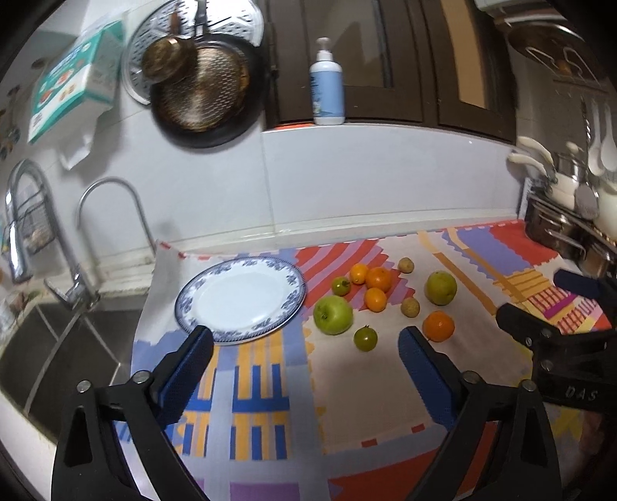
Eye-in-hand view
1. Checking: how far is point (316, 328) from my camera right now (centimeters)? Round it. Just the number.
31
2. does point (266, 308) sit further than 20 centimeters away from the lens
yep
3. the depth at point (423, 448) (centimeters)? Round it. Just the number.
15
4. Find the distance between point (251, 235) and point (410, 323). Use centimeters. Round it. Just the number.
34
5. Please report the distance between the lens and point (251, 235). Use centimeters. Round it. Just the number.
48
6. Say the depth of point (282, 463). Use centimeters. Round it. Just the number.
16
